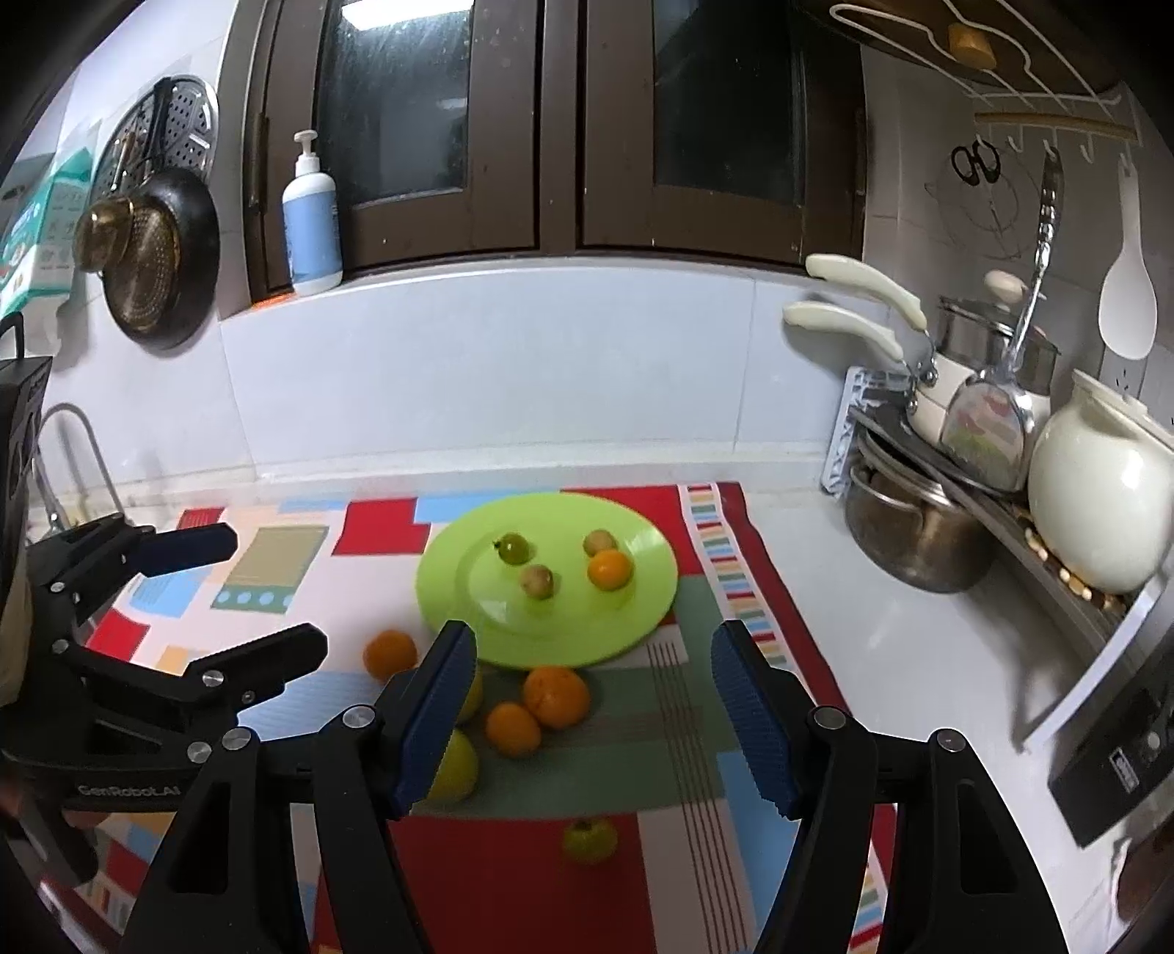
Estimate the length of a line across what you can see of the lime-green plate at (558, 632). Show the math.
Real size ≈ 21.9 cm
Edge pixels: (414, 586), (678, 575)
Size in the image = √((678 - 414)² + (586 - 575)²) = 264 px
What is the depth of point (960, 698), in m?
0.254
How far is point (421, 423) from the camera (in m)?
0.453
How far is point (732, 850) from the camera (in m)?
0.192
